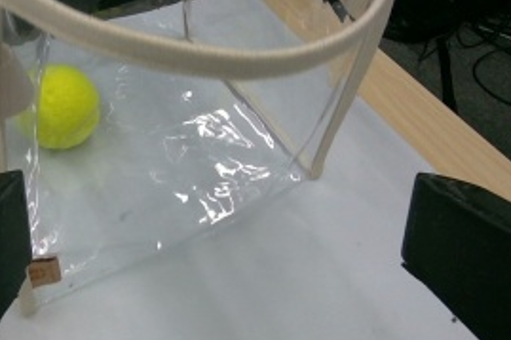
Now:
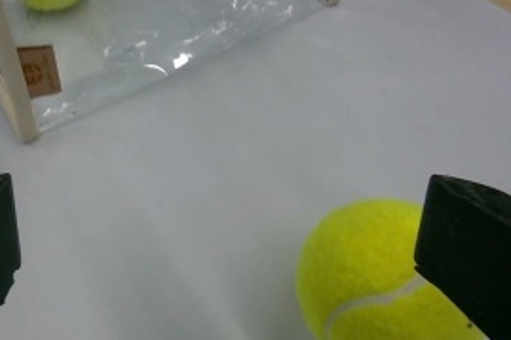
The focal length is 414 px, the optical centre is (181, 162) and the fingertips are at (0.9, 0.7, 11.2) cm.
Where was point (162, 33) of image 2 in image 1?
[158, 196]
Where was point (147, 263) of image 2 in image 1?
out of view
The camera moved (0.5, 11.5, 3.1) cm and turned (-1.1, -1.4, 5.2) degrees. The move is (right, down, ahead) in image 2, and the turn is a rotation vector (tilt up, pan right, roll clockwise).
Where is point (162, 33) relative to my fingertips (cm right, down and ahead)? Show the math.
In image 1: (158, 196)
Lens distortion: small
Without the rotation = (158, 196) rotated by (1.1, 1.4, -5.2) degrees = (171, 189)
Shift in y = 189 - 33 = 156 px
Pixels from centre = 189 - 162 = 27 px
Depth = (focal length × move down - pixels from centre × move ahead) / shift = (414 × 11.5 - 27 × 3.1) / 156 = (4761 - 83.7) / 156 = 4677.3 / 156 = 30.0 cm
Right of the camera = (x - centre x) × depth / focal length = (162 - 181) × 30.0 / 414 = -1.4 cm
Down from the camera = (y - centre y) × depth / focal length = (33 - 162) × 30.0 / 414 = -9.3 cm
Offset = (right, down, depth) - fingertips = (-1.4, -9.3, 30.0) - (0.9, 0.7, 11.2) = (-2.3, -10.0, 18.8) cm
If I closed now, would that point be between the fingertips? no
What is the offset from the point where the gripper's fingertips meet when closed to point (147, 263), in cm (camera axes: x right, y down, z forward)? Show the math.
In image 1: out of view, so can't triangulate
Estimated depth ≈ 20.1 cm
Right of the camera = (x - centre x) × depth / focal length = (147 - 181) × 20.1 / 414 = -1.7 cm
Down from the camera = (y - centre y) × depth / focal length = (263 - 162) × 20.1 / 414 = 4.9 cm
Offset = (right, down, depth) - fingertips = (-1.7, 4.9, 20.1) - (0.9, 0.7, 11.2) = (-2.6, 4.2, 8.9) cm
If I closed now, would that point be between the fingertips? no
